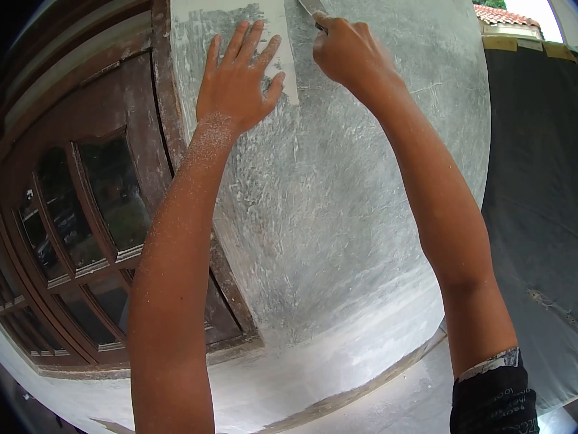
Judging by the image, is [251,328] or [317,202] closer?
[317,202]

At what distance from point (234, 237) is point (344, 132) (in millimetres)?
251

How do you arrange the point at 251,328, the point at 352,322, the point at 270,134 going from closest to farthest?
the point at 270,134 → the point at 251,328 → the point at 352,322

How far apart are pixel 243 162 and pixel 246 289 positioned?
22.8cm

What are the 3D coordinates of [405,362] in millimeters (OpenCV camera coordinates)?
(744, 948, 1062)

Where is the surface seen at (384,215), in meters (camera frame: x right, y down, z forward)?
(0.204, -0.003, 0.445)

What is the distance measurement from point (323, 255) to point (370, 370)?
2.811 ft

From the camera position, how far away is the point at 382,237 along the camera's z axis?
0.468 metres

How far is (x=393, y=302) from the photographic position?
604 mm

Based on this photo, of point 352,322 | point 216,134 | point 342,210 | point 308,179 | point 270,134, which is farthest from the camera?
point 352,322

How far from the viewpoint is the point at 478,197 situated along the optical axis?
0.591 m

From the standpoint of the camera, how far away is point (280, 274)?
40.7 cm

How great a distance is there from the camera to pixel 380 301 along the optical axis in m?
0.570

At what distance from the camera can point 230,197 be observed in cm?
32.1

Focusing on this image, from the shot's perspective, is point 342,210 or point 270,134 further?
point 342,210

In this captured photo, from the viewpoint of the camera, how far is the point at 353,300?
0.519 m

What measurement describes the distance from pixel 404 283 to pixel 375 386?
3.495ft

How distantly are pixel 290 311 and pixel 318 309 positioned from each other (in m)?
0.071

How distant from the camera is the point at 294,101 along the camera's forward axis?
0.297 metres

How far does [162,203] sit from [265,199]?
0.180 metres

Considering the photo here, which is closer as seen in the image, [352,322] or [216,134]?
[216,134]

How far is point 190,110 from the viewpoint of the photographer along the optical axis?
0.833ft

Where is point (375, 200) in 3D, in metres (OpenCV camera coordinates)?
(0.173, -0.035, 0.421)
